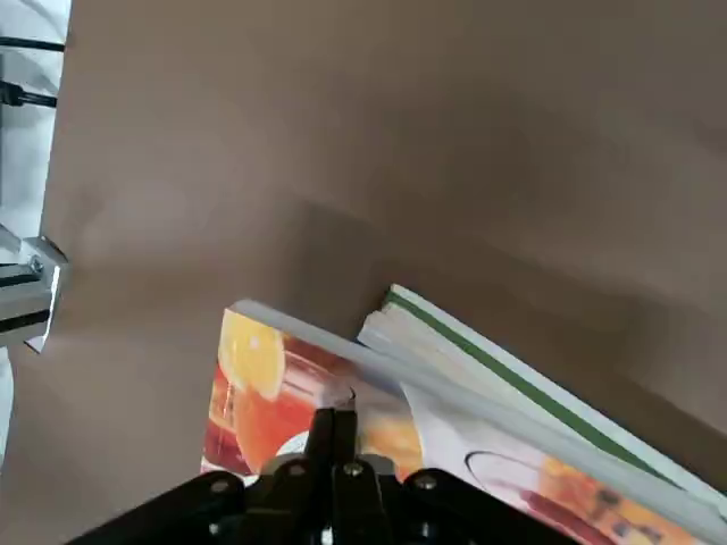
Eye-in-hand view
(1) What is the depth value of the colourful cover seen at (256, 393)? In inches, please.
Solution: 6.4 inches.
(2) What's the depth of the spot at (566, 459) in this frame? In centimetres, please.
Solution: 12.9 centimetres.
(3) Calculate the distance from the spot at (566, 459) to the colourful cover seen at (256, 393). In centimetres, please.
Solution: 10.5 centimetres.
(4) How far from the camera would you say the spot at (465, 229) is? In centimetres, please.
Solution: 18.4 centimetres.
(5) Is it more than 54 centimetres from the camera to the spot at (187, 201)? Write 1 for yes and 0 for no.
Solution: 0
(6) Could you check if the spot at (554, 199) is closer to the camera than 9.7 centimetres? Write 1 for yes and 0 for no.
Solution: 0
